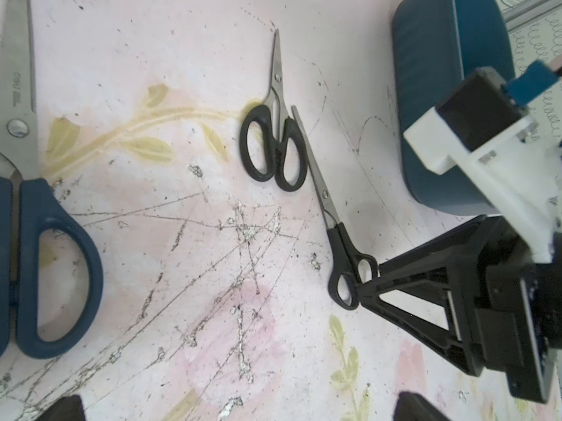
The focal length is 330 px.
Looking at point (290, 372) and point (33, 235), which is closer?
point (33, 235)

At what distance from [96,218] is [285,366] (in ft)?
0.47

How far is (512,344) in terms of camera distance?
0.17 m

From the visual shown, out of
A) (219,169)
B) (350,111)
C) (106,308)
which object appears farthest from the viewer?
(350,111)

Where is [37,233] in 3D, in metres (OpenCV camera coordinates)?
(-0.101, 0.009, 0.125)

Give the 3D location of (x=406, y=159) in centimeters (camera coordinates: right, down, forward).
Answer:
(12.2, -4.7, 35.4)

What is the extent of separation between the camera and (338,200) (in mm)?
280

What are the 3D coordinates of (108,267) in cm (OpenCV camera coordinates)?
(-8.3, 2.6, 15.0)

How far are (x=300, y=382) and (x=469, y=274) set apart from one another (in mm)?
119

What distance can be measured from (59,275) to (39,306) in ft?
0.05

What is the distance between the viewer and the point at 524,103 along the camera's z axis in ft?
0.57

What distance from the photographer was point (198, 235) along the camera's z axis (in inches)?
7.31

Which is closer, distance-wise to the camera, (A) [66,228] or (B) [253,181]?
(A) [66,228]

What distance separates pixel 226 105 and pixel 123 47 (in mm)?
68

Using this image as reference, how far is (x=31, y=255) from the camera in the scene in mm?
121

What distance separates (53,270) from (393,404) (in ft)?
0.91

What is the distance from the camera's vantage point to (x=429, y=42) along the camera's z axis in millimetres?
344

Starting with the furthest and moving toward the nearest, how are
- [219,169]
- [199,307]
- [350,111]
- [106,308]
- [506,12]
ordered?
1. [506,12]
2. [350,111]
3. [219,169]
4. [199,307]
5. [106,308]

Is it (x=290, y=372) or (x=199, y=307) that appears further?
(x=290, y=372)

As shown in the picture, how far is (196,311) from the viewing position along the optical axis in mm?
177

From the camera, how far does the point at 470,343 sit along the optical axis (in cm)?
18.9

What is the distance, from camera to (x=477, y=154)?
180 millimetres

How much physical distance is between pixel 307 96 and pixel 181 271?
170 millimetres
